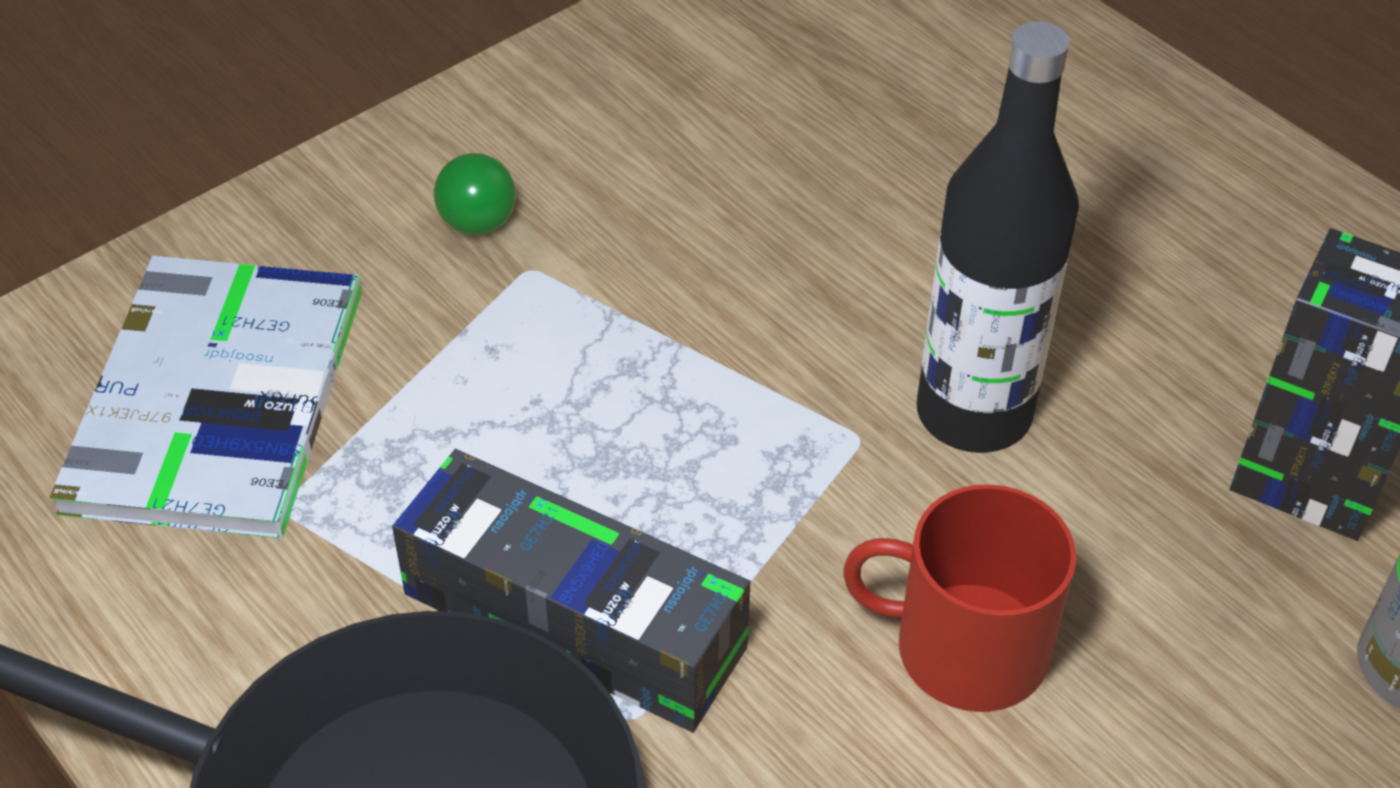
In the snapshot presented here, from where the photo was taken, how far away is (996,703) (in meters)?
1.097

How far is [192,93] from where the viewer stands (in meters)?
2.511

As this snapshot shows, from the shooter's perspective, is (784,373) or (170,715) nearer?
(170,715)

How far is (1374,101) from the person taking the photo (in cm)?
252.0

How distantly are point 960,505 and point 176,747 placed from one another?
17.69 inches

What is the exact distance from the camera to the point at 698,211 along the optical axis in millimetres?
1369

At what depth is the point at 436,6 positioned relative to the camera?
263.3 centimetres

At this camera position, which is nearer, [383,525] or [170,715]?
[170,715]

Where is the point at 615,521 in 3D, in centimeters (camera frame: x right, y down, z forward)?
(-4.8, 7.3, 110.3)

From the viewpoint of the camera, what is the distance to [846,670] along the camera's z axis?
3.677 ft

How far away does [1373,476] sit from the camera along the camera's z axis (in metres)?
1.140

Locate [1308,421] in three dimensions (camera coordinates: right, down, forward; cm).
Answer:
(35.7, 1.6, 113.6)

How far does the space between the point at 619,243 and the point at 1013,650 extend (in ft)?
1.452

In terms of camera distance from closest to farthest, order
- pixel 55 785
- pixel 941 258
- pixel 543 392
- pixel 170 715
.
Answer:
1. pixel 170 715
2. pixel 941 258
3. pixel 543 392
4. pixel 55 785

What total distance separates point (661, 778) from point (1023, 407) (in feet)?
1.085

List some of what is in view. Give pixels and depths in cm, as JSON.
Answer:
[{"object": "box", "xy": [1331, 393], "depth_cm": 111.2}, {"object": "mug", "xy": [984, 570], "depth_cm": 114.3}]

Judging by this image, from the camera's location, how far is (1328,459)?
1.148m

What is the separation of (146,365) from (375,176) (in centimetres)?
23.4
